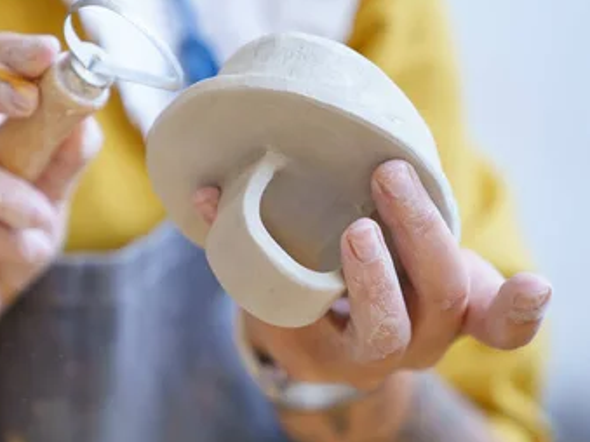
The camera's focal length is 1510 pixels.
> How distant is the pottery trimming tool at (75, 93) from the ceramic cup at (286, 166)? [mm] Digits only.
77
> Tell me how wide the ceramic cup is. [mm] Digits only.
96
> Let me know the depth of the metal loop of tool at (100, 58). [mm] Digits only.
494
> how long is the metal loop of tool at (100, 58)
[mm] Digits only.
44
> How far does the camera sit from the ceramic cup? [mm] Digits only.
474
